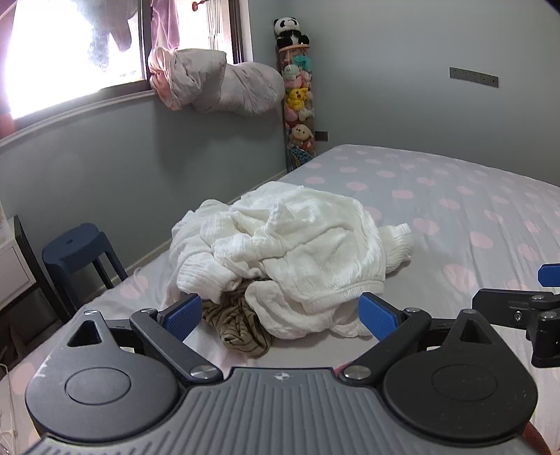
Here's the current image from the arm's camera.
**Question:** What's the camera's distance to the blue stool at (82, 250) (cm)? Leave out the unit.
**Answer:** 71.6

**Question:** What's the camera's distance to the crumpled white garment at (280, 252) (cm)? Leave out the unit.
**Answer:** 40.0

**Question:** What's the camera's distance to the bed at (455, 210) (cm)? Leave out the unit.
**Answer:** 63.7

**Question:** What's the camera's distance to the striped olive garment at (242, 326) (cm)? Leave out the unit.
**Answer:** 34.0

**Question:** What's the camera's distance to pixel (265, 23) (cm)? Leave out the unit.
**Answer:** 159.1

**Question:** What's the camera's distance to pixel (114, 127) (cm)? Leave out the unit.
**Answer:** 97.2

